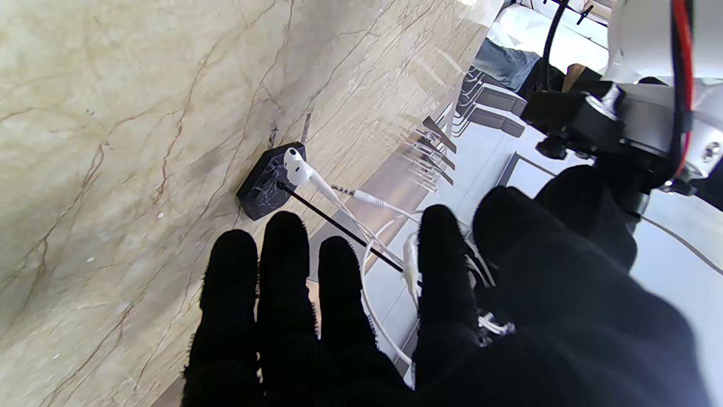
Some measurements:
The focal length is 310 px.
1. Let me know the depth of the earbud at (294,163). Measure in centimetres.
33.2
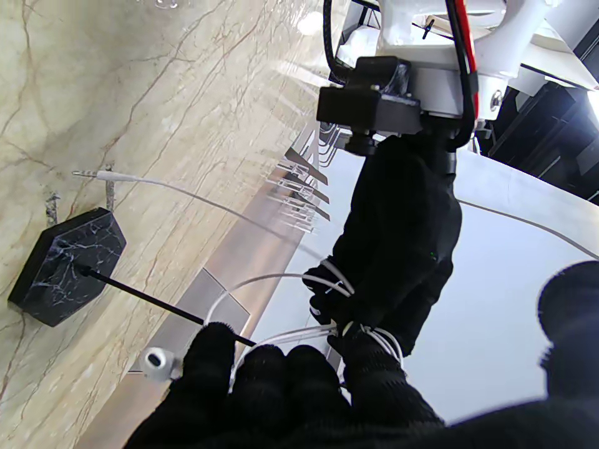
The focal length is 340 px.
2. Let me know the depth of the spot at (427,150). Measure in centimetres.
19.9
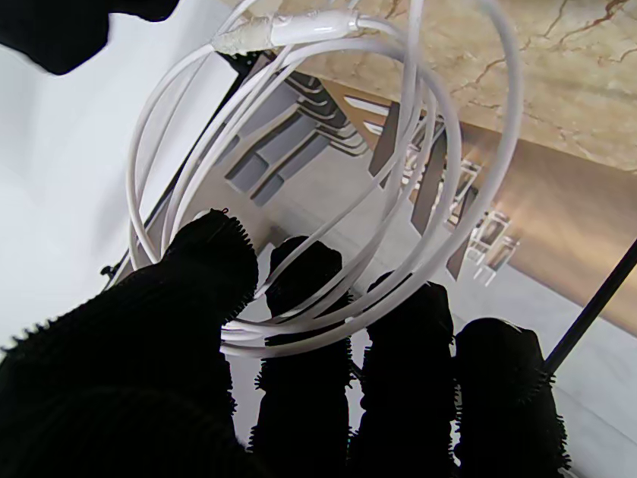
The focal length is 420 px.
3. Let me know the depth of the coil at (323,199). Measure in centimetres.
74.7
